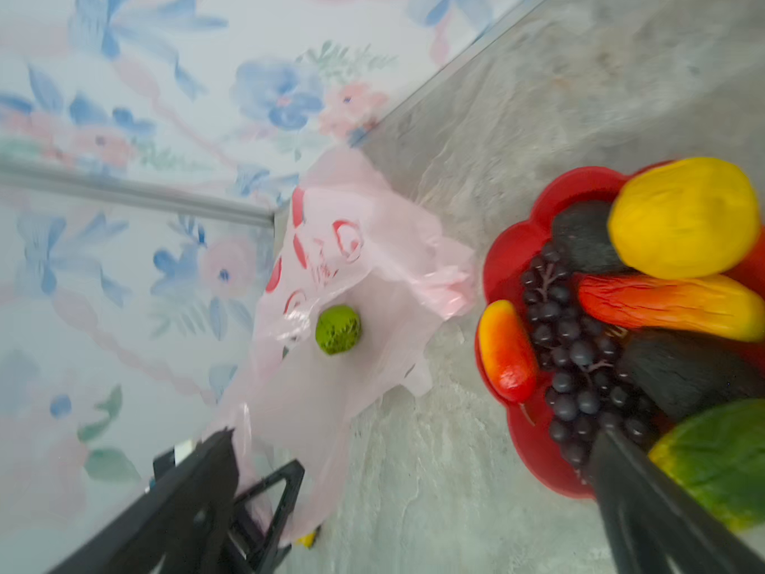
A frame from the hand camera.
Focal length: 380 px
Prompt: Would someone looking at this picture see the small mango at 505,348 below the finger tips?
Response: no

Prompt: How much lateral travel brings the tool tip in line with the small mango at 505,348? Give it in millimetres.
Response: right by 80 mm

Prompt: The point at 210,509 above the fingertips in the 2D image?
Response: no

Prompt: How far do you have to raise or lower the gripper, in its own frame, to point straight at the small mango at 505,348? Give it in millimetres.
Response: down by 137 mm

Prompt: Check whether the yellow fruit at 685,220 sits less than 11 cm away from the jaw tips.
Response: no

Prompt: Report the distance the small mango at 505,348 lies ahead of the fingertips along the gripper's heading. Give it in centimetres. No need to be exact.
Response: 19 cm

